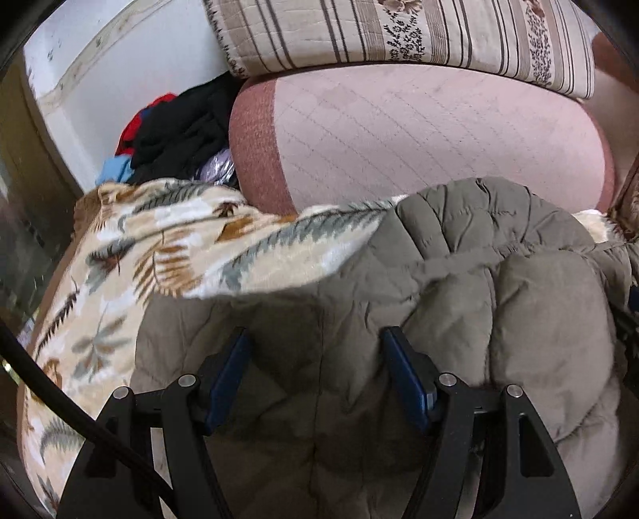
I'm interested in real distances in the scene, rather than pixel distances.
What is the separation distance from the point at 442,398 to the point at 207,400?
7.7 centimetres

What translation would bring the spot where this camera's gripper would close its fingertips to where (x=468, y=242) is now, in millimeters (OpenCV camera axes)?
(97, -51, 6)

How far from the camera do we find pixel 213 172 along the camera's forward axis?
396mm

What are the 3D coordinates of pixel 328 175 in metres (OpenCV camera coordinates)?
(0.014, -0.126, 0.325)

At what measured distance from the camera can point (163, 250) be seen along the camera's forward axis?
0.32m

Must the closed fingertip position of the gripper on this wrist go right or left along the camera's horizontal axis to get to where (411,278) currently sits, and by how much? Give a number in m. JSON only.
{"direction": "right", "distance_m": 0.054}

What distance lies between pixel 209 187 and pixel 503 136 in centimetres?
47.6

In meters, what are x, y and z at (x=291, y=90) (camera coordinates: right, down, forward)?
(-0.037, -0.248, 0.281)

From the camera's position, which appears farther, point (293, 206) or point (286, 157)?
point (293, 206)

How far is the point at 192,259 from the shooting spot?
1.024ft

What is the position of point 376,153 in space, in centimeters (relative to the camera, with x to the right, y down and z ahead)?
(7.6, -15.0, 29.3)

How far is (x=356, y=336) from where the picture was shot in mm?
117

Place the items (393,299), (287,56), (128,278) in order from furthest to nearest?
1. (128,278)
2. (287,56)
3. (393,299)

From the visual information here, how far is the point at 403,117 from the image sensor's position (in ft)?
0.86

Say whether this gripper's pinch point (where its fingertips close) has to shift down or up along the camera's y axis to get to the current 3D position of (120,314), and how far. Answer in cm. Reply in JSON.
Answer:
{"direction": "down", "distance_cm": 3.6}

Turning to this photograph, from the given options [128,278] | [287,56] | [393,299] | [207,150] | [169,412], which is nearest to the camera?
[169,412]

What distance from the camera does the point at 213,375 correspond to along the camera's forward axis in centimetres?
7.7

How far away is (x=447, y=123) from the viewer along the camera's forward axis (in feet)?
0.82

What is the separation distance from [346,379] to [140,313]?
0.30 metres

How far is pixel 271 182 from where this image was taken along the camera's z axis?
34.6 cm

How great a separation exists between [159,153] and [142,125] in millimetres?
147

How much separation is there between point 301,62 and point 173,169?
0.30 meters

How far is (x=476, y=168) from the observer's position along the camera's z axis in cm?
27.5

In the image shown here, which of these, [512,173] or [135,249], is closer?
[512,173]

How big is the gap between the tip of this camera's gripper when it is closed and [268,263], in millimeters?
168

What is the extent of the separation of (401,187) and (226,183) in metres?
0.30

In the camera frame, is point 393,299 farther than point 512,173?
No
